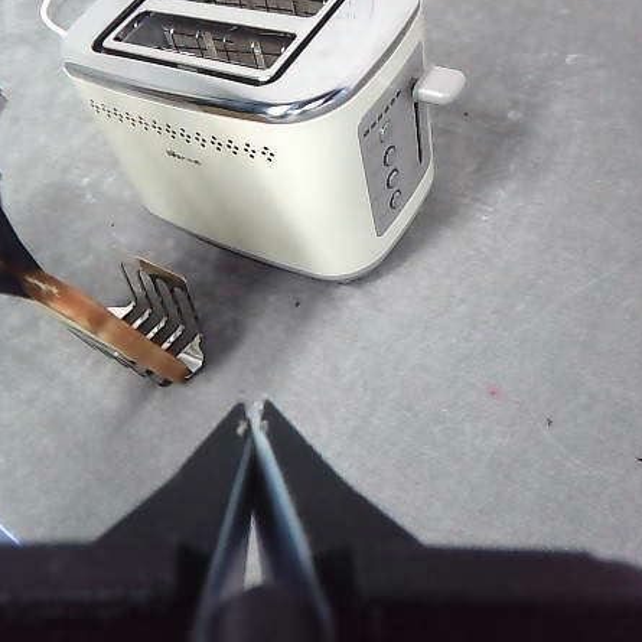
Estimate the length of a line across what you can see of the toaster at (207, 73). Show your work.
True span ≈ 27.5 cm
Edges: (70, 28), (431, 147)
Span in pixels = √((431 − 70)² + (147 − 28)²) = 380 px
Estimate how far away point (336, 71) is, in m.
0.370
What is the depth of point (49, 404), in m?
0.512
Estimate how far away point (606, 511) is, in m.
0.367
